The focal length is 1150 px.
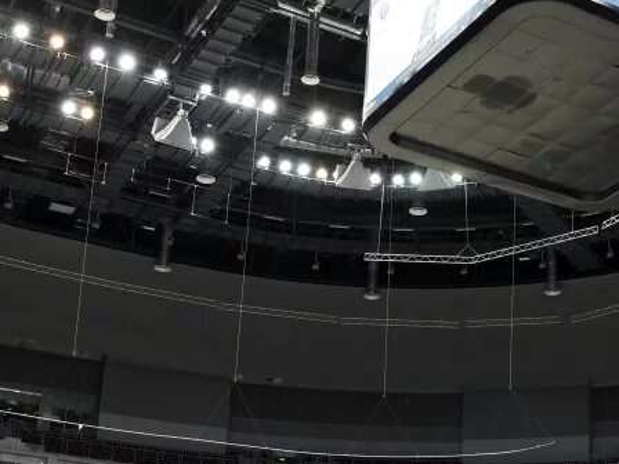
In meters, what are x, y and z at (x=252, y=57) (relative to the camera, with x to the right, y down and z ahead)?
(-1.27, -3.98, 27.12)

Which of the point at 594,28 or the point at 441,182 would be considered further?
the point at 441,182

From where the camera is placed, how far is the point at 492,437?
146ft

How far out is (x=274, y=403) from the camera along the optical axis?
1798 inches

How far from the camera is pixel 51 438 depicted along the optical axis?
4089 centimetres

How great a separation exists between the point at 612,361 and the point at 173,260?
659 inches

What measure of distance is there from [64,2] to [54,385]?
22683 millimetres

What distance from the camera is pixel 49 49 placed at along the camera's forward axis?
25.7 meters

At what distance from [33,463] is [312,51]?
22354 mm

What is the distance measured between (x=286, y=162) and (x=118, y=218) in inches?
395

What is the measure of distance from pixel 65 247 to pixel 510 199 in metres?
14.3

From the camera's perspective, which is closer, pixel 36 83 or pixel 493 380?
pixel 36 83

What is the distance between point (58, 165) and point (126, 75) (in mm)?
6927

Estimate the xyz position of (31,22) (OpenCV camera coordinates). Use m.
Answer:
(-5.65, -4.24, 24.79)

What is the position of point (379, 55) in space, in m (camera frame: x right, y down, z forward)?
(0.65, -1.60, 10.69)

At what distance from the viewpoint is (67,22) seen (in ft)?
89.7

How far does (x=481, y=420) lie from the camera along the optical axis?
44.8 m

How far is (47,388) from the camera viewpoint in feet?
143

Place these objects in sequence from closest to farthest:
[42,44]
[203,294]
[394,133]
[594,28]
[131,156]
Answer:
1. [594,28]
2. [394,133]
3. [42,44]
4. [131,156]
5. [203,294]

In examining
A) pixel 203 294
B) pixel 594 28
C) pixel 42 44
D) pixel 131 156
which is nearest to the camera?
pixel 594 28

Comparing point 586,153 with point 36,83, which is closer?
point 586,153

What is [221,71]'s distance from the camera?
26.3 metres

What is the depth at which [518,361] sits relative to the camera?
142 ft
